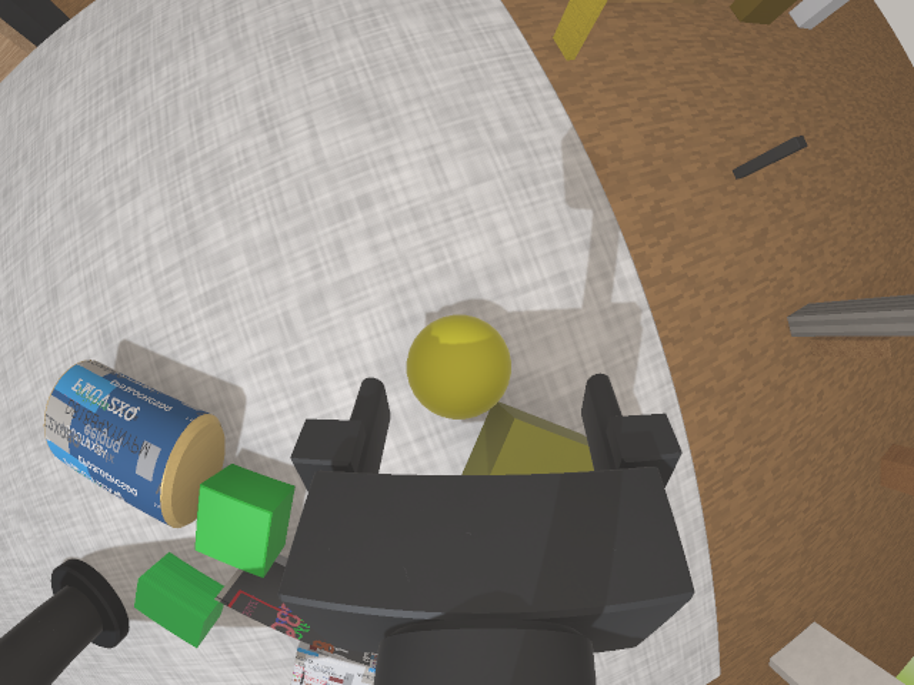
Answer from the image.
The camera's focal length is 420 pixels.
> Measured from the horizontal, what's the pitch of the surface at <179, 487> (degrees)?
89 degrees
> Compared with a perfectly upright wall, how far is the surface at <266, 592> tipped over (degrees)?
0 degrees
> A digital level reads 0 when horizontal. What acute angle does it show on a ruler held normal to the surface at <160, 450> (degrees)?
58 degrees
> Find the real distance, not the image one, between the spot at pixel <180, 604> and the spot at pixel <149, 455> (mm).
122 millimeters
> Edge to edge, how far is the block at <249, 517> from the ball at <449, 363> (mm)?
103 millimeters
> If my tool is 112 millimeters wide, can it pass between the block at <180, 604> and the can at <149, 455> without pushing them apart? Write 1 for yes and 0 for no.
0
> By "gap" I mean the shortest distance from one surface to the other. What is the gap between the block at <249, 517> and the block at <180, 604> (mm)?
56 millimeters
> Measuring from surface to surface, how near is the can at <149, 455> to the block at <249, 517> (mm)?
5 millimeters
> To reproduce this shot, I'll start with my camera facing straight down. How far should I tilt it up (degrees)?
4 degrees
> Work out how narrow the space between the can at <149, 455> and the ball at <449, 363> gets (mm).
119 millimeters
